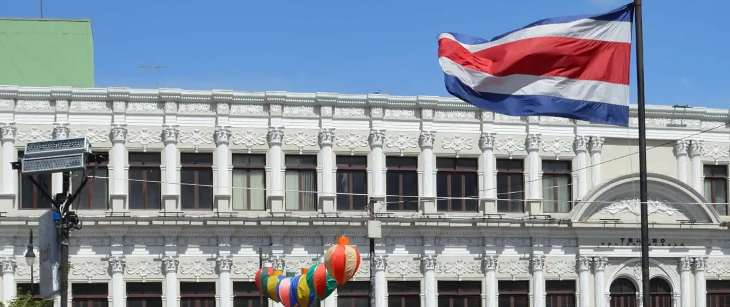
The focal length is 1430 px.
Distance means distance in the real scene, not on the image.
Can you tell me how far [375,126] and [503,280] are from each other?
24.9 ft

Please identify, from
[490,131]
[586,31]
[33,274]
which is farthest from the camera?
[490,131]

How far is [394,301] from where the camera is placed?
53.2m

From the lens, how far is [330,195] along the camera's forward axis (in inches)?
2075

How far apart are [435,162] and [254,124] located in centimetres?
709

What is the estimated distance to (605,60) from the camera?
28.5 meters

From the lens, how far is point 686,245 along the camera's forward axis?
5598 centimetres

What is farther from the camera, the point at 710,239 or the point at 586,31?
the point at 710,239

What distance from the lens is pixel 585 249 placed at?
54741 millimetres

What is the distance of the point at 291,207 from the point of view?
52727 mm

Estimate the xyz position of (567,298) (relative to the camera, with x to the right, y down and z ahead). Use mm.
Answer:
(7778, 5576, 54934)

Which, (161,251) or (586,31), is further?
(161,251)

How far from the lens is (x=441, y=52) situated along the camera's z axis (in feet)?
94.2

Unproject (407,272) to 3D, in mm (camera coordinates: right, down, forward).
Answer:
(1565, 4408, 53136)

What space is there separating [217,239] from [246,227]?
112 centimetres

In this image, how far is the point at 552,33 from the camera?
28421 millimetres

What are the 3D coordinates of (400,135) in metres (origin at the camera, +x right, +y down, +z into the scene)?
(1.34, -0.67, 53.70)

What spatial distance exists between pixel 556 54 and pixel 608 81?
1.23 metres

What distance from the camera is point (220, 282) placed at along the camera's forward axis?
168ft

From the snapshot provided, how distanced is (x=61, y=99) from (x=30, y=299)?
11.8m

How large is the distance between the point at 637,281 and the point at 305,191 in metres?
13.5

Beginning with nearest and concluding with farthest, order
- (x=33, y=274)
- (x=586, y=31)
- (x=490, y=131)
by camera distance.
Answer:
1. (x=586, y=31)
2. (x=33, y=274)
3. (x=490, y=131)

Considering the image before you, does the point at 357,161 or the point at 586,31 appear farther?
the point at 357,161
